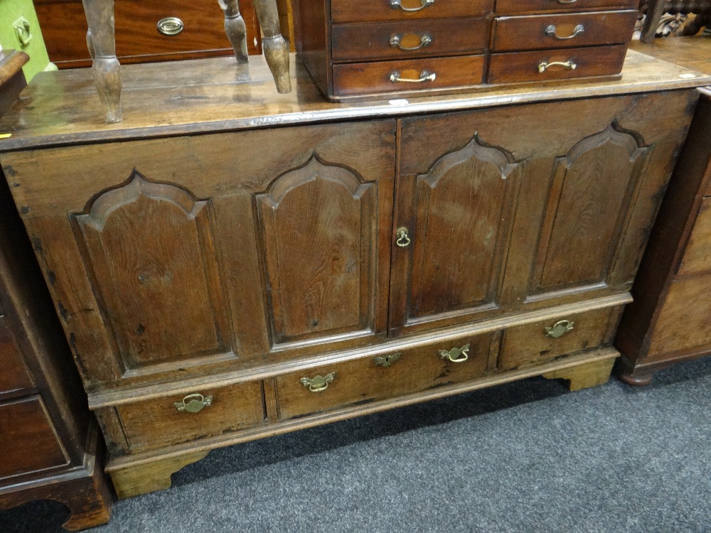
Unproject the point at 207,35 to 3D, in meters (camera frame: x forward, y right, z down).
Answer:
(2.24, -0.60, -0.94)

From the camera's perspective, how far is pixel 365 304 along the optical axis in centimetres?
144

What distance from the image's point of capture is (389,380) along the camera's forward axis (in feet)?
5.26

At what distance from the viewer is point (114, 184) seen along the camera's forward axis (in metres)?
1.10

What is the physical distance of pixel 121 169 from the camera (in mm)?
1088

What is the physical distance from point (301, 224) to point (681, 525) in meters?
1.26

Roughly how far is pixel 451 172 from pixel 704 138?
2.24ft

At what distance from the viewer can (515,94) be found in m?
1.23

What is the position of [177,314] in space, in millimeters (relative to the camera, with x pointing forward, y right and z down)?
(1303, -419, 113)

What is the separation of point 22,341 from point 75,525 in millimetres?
579

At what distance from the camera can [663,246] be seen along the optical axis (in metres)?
1.60

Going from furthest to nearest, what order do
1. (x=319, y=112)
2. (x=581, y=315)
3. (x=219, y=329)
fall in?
(x=581, y=315), (x=219, y=329), (x=319, y=112)

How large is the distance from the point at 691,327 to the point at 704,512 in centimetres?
55

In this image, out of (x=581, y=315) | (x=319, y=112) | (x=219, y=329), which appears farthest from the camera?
(x=581, y=315)

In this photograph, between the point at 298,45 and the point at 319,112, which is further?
the point at 298,45

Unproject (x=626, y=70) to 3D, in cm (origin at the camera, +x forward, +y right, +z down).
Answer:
(138, 68, -49)

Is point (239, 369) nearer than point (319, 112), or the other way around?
point (319, 112)

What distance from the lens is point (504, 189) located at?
1363 millimetres

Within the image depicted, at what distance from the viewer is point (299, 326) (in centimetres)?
142

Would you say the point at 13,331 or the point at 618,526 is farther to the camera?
the point at 618,526

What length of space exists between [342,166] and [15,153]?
63 cm

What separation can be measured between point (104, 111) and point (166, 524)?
41.5 inches

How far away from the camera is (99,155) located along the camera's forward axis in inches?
41.8
